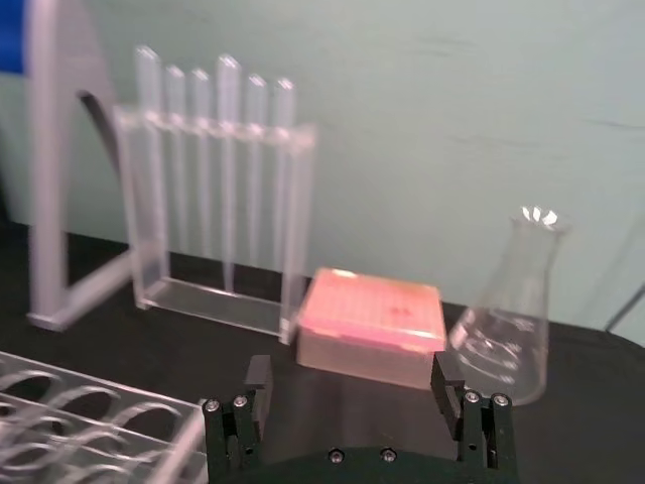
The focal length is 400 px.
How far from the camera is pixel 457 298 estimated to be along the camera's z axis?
31.01 inches

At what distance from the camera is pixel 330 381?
32.4 cm

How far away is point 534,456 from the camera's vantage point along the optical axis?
0.287m

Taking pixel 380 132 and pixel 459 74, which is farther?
pixel 380 132

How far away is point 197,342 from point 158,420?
0.084 meters

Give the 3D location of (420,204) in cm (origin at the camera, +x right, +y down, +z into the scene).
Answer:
(17.8, -6.9, 71.6)

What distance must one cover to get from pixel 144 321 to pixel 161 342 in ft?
0.121

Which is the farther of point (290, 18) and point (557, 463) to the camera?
point (290, 18)

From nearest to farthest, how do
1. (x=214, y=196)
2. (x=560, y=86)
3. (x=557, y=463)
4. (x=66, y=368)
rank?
(x=557, y=463), (x=66, y=368), (x=560, y=86), (x=214, y=196)

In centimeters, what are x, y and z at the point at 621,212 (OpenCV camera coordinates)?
(50.2, -5.1, 66.0)

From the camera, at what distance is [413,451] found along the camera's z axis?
0.909ft

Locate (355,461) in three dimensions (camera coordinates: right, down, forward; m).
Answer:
(0.008, 0.053, 0.096)

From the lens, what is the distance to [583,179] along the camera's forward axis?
65.0 cm

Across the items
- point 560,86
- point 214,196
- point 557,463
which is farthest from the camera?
point 214,196

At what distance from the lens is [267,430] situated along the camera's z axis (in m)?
0.280

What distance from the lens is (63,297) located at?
0.352 metres

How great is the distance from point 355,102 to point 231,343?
0.465 meters

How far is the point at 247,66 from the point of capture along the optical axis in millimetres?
672

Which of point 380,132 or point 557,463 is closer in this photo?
point 557,463

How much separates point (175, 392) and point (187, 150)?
1.831 feet

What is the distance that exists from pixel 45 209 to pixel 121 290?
12.0cm

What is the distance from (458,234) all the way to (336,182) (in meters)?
0.244

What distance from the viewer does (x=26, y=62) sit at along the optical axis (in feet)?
1.008
